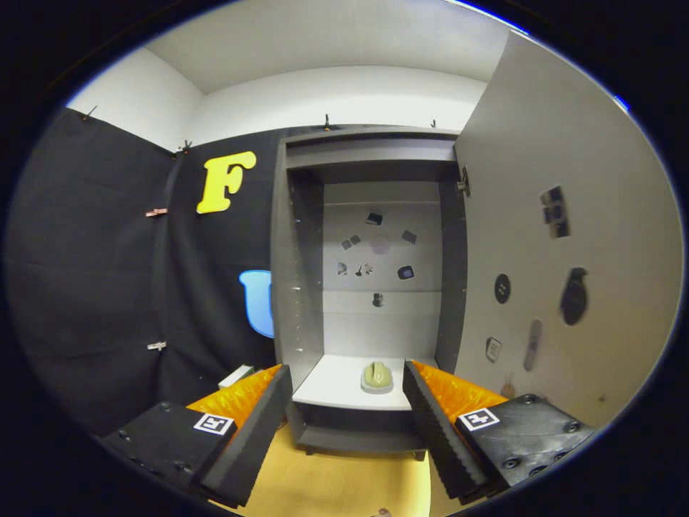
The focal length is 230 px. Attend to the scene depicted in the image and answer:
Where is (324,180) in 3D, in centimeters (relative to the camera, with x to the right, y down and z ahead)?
(-5.5, -24.8, 62.0)

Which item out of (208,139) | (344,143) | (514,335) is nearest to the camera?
(514,335)

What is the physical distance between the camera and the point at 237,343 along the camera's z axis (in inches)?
31.33

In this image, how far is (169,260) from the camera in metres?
0.836

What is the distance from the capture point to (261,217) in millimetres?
792

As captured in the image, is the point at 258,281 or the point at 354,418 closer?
the point at 354,418

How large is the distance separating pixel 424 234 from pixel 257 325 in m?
0.665

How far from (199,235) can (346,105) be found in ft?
3.035

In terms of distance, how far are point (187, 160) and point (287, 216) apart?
88.2 centimetres

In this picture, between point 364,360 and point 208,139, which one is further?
point 208,139

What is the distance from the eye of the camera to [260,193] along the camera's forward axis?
796 mm

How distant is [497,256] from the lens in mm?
283

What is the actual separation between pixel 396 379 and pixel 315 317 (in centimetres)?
29.3

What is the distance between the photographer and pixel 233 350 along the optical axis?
31.22 inches

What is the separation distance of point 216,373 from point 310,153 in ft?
3.371

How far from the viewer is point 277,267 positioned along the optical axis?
0.439 meters

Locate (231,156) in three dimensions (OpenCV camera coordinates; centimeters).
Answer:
(-47.9, -50.3, 83.0)

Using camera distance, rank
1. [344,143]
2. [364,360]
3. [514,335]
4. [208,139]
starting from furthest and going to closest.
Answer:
[208,139]
[364,360]
[344,143]
[514,335]

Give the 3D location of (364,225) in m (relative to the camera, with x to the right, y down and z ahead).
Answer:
(0.060, -0.110, 0.682)

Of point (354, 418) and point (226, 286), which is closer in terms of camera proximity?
point (354, 418)

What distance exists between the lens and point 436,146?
0.406 m

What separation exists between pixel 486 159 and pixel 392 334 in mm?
580

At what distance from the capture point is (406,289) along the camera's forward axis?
65.4cm
